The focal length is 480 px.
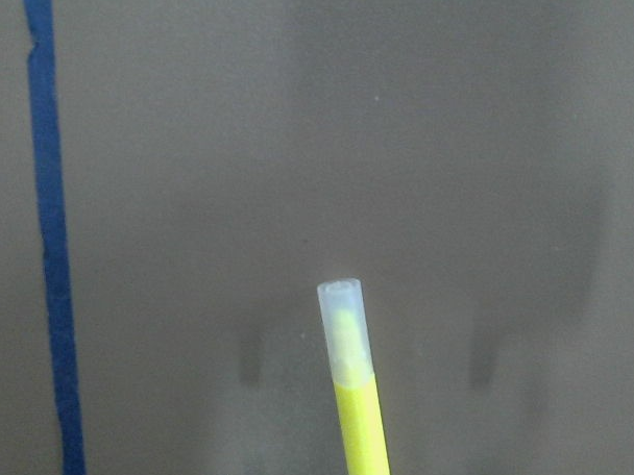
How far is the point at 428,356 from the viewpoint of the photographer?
0.605ft

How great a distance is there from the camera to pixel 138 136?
0.561ft

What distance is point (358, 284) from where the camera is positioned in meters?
0.179

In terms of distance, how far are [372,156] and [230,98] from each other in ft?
0.176

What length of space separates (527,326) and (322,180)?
0.309ft

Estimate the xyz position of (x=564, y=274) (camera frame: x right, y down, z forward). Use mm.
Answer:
(91, 14, 177)

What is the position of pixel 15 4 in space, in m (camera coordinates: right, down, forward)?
(-0.103, -0.080, 0.163)

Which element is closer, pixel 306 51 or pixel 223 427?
pixel 306 51

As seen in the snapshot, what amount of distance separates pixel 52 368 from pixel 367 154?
14.7cm

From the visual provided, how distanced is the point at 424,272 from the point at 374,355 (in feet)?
0.123

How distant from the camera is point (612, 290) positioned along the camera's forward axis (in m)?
0.178

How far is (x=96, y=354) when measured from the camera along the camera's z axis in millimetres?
187

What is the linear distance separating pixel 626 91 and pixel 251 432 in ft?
0.610

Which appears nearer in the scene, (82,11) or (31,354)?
(82,11)

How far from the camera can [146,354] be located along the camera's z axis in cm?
18.7

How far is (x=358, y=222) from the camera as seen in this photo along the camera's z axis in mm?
175

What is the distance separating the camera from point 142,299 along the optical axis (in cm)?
18.2

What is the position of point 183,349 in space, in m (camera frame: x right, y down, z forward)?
(-0.051, 0.043, 0.186)

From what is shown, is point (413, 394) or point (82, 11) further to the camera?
point (413, 394)

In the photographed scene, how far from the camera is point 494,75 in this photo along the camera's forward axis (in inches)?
6.47

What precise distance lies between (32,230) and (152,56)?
3.08 inches
